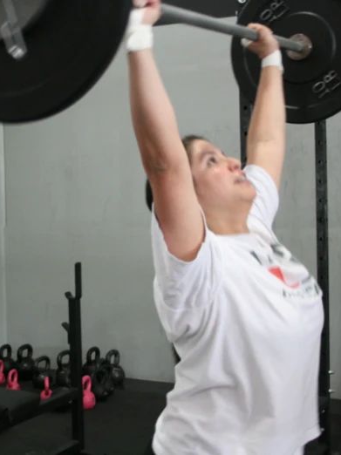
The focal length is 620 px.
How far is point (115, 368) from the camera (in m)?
3.672
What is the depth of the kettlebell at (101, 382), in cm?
346.3
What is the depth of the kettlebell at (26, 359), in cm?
370.9
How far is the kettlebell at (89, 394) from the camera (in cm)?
332.6
